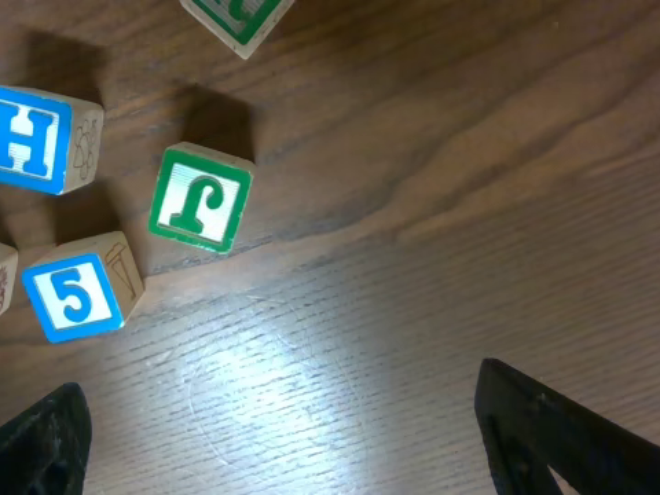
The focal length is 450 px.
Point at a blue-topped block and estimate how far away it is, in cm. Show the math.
Location: (39, 125)
Opposite edges: (26, 187), (45, 93)
Apparent size = sqrt((45 - 26)^2 + (187 - 93)^2) = 96 px
Physical size ≈ 3.1 cm
Distance = focal length * physical size / apparent size = 450 * 3.1 / 96 = 14.5 cm
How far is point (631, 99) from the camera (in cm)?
17.1
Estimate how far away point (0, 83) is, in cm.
16.7
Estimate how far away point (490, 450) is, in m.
0.09
